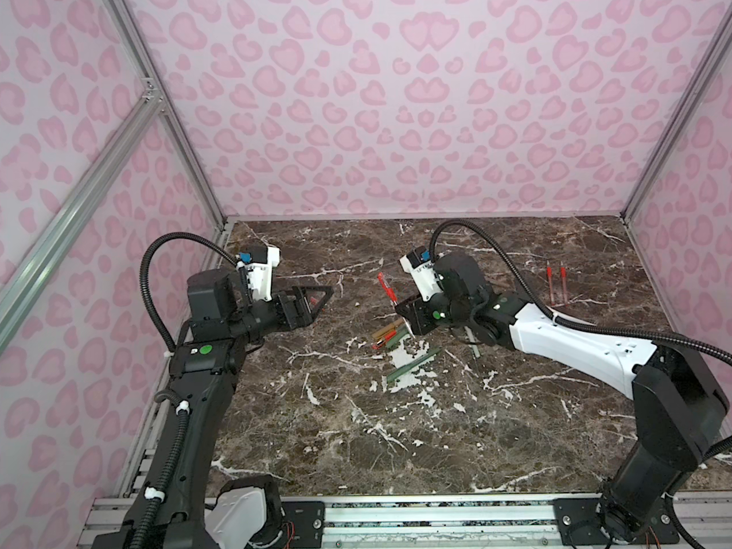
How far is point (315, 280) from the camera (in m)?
1.095
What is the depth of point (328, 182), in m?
1.179
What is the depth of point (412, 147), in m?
1.097
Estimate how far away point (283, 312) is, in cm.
67.4
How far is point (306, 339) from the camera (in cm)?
98.8
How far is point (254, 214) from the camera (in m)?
1.270
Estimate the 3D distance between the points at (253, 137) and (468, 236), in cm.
61.5
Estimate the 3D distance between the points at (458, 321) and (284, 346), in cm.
45.9
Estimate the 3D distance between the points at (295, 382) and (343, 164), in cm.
55.9
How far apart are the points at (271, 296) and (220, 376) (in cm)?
17.0
